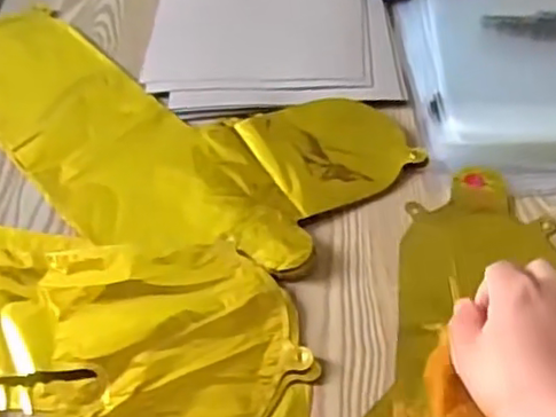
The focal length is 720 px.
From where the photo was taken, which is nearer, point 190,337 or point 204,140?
point 190,337

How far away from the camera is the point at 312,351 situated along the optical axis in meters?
0.45

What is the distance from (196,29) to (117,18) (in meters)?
0.08

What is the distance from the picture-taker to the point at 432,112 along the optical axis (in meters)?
0.59

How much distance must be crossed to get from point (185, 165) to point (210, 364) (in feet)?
0.60

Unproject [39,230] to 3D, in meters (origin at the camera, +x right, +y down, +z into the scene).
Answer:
(-0.181, 0.018, 0.538)

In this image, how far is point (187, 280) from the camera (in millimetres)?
484

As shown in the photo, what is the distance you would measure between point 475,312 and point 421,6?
0.37 metres

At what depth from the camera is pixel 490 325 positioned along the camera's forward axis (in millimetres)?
383

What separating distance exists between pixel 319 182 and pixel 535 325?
0.725 ft

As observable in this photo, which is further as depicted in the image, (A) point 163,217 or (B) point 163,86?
(B) point 163,86

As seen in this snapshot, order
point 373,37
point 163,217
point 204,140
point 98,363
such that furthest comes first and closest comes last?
point 373,37 → point 204,140 → point 163,217 → point 98,363

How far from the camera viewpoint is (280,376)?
433 millimetres

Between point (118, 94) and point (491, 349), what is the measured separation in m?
0.40

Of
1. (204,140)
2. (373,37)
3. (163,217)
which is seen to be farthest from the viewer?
(373,37)

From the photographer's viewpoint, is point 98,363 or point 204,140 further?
point 204,140

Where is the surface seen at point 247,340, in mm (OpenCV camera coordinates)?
(-20, 85, 451)

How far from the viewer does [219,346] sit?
1.480ft

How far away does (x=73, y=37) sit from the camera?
0.69m

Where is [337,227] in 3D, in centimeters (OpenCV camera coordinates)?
(4.3, 1.5, 52.3)

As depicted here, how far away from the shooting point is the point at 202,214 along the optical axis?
0.53 meters

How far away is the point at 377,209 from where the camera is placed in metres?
0.53

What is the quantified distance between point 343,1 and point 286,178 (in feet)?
0.84
